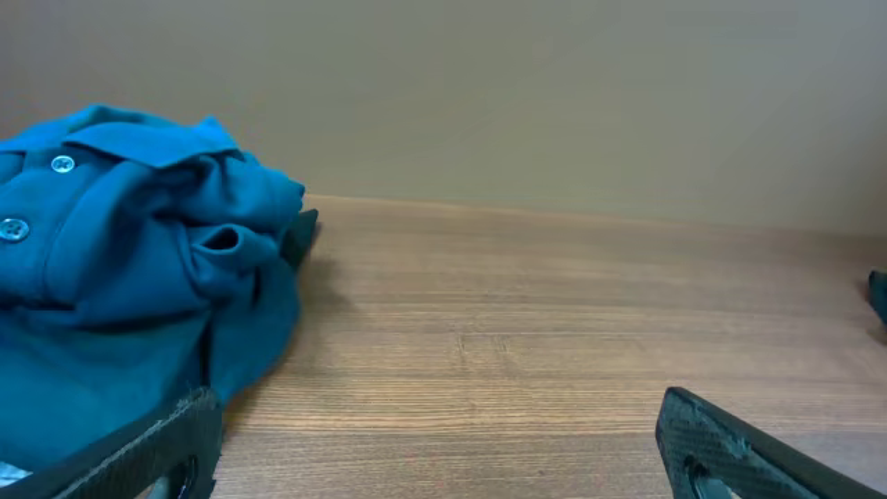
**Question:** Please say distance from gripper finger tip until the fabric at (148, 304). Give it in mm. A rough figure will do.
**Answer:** 226 mm.

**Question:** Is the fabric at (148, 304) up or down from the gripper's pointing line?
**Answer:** Down.

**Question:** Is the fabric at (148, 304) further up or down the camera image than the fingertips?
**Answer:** Up.

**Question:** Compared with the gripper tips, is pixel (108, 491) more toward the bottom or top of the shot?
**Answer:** Bottom.

